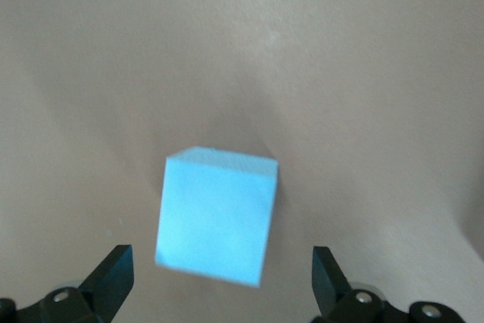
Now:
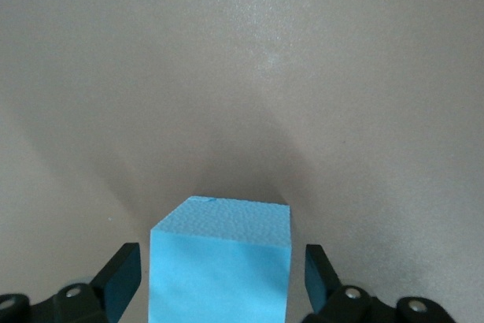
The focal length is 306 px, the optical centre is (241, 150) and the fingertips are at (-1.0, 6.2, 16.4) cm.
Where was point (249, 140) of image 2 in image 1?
[248, 103]
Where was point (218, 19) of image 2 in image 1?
out of view
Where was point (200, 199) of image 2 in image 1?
[203, 149]
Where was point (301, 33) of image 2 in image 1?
[299, 16]
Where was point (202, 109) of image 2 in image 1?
[211, 74]
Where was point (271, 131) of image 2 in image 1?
[267, 96]
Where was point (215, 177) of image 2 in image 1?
[217, 132]
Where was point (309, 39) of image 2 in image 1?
[305, 22]
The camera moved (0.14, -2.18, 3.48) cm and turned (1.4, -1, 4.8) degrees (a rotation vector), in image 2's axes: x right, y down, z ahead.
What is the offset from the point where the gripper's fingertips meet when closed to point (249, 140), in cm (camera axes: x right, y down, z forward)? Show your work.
In image 1: (248, 103)
Lens distortion: small
With the camera's turn undone = (248, 103) rotated by (-1.4, 1, -4.8) degrees = (250, 110)
Shift in y = 110 - 140 = -30 px
Pixels from centre = 110 - 150 = -40 px
Depth = (focal length · move down - pixels from centre · move ahead) / shift = (306 · (-2.18) - (-40) · 3.48) / (-30) = (-667.08 - (-139.2)) / (-30) = -527.88 / (-30) = 17.6 cm
Right of the camera = (x - centre x) · depth / focal length = (249 - 241) · 17.6 / 306 = 0.5 cm
Down from the camera = (y - centre y) · depth / focal length = (140 - 150) · 17.6 / 306 = -0.6 cm
From the fingertips = (right, down, depth) - fingertips = (0.5, -0.6, 17.6) - (-1.0, 6.2, 16.4) = (1.5, -6.8, 1.2) cm
If I closed now, would that point be between the fingertips? no
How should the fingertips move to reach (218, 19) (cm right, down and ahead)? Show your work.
In image 1: out of view, so can't triangulate
Depth by eye ≈ 17.2 cm
Right of the camera = (x - centre x) · depth / focal length = (218 - 241) · 17.2 / 306 = -1.3 cm
Down from the camera = (y - centre y) · depth / focal length = (19 - 150) · 17.2 / 306 = -7.4 cm
From the fingertips = (right, down, depth) - fingertips = (-1.3, -7.4, 17.2) - (-1.0, 6.2, 16.4) = (-0.3, -13.6, 0.8) cm
If I closed now, would that point be between the fingertips? no
